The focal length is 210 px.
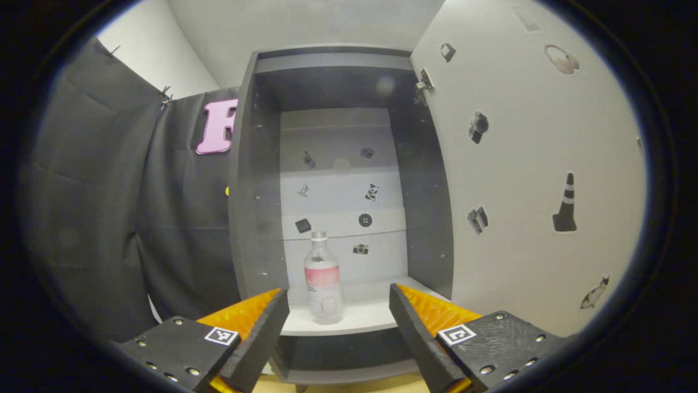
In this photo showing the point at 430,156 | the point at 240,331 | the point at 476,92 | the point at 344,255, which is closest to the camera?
the point at 240,331

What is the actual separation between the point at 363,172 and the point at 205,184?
2.185 feet

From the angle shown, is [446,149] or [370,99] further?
[370,99]

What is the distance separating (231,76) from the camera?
193.7cm

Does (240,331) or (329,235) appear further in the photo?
(329,235)

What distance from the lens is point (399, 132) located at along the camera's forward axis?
1.974 feet

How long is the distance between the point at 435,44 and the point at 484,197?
0.333m

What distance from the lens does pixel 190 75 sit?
1326mm

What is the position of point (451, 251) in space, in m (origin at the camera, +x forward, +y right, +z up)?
(0.355, 0.199, -0.123)

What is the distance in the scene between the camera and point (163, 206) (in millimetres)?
654

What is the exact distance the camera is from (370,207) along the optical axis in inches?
24.54

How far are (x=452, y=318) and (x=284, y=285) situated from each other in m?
0.517

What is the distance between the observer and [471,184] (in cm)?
28.3

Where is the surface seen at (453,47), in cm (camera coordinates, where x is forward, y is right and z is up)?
(22.6, 18.4, 27.8)

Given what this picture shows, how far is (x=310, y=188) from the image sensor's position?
613 mm

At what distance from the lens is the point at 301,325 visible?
1.044 ft

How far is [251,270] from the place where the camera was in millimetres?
307

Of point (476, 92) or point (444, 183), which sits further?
point (444, 183)

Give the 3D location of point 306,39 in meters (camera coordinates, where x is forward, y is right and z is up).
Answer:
(1.549, -0.417, 1.884)

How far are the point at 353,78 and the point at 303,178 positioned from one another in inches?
14.27

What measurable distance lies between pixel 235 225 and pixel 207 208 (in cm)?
59.8

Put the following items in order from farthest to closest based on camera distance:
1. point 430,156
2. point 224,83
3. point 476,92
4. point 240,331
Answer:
point 224,83 > point 430,156 > point 476,92 > point 240,331

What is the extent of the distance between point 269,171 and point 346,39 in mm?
2160
